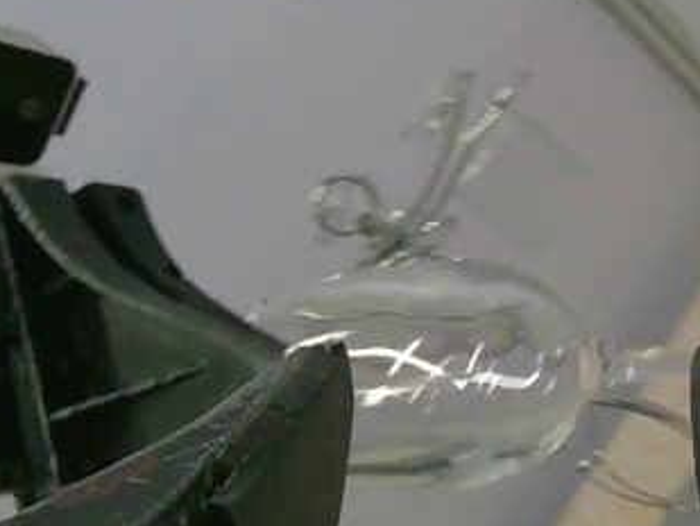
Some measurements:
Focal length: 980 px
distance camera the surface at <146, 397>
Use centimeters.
That's 29.4 centimeters.
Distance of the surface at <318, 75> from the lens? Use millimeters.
Estimated at 834 millimeters.
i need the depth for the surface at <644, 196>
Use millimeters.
About 929 millimeters.
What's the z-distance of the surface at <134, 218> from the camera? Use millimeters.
The camera is 341 millimeters from the surface at <134, 218>.
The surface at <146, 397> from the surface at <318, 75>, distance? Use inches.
The distance is about 22.6 inches.
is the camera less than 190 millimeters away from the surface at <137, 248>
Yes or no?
no
